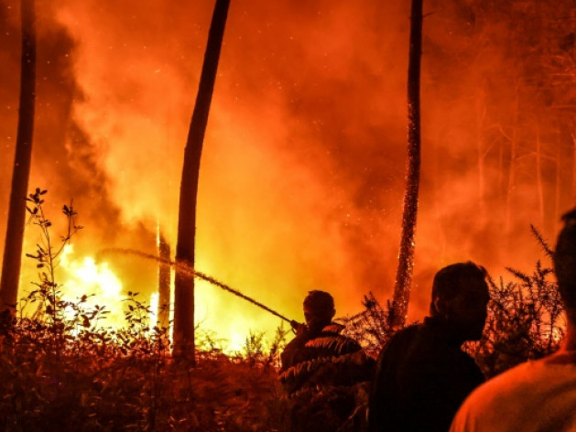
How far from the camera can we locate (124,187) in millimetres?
21861

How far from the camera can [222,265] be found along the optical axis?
2306 centimetres

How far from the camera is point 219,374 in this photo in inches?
327

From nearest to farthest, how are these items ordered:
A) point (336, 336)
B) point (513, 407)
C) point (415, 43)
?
point (513, 407)
point (336, 336)
point (415, 43)

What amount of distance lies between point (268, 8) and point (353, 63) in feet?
18.3

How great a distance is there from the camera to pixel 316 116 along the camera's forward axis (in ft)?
86.8

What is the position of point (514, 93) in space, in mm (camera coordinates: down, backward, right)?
(-5914, -27120, 10945)

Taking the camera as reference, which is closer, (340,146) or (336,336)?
(336,336)

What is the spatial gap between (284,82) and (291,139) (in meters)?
2.46

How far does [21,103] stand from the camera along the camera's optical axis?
41.0 ft

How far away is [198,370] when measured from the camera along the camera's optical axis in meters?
8.47

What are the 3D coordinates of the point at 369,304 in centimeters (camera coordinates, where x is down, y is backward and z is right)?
(74, -474, 68)

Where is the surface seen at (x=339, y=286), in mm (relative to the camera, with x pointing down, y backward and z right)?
(3132, -25101, 2275)

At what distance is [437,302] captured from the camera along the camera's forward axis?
2.79 meters

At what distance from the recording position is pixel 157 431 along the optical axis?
5.64 meters

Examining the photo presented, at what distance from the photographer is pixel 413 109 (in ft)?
35.1

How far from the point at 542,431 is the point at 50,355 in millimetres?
6671

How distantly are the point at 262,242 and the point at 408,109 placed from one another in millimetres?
13623

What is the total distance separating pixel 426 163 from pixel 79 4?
19.3 metres

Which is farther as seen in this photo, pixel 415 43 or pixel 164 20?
pixel 164 20

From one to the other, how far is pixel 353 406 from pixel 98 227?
767 inches

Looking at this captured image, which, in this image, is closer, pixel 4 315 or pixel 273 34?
pixel 4 315

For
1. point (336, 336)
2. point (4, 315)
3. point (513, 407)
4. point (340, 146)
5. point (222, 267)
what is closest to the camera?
point (513, 407)
